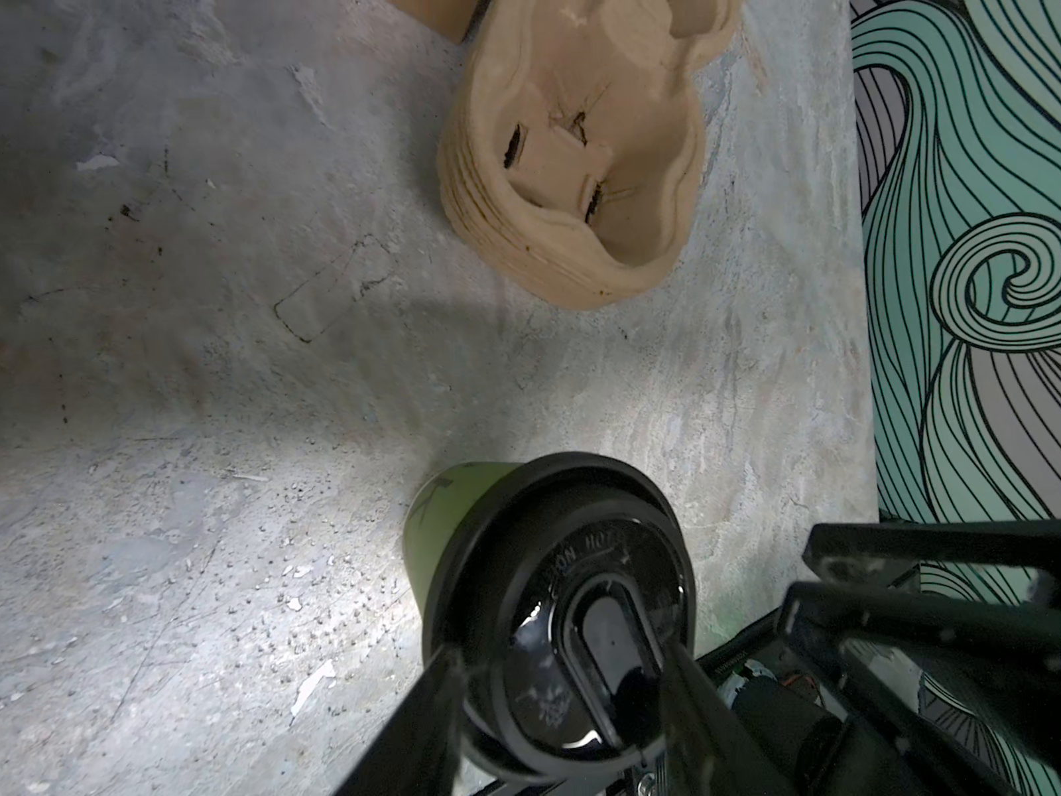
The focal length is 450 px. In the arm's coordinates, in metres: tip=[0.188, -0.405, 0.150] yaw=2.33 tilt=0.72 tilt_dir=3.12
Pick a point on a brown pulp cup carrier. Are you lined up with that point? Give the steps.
Brown pulp cup carrier: at (573, 134)
Where the gripper would land, going straight down: (523, 625)
Offset right in the picture: about 0.069 m
Offset up in the picture: about 0.179 m
Picture right, in the arm's axes = (cos(yaw), sin(yaw)) = (cos(2.33), sin(2.33)) = (-0.688, 0.725)
Picture up, in the arm's axes = (-sin(yaw), cos(yaw)) = (-0.725, -0.688)
Move = offset right * picture right + offset up * picture up = 0.069 * (-0.688, 0.725) + 0.179 * (-0.725, -0.688) = (-0.177, -0.073) m
Target = tip + move = (0.188, -0.405) + (-0.177, -0.073) = (0.011, -0.478) m
Length of the move = sqrt((-0.177)^2 + (-0.073)^2) = 0.191 m
Lined up (within 0.02 m)? 0.191 >= 0.02, so no
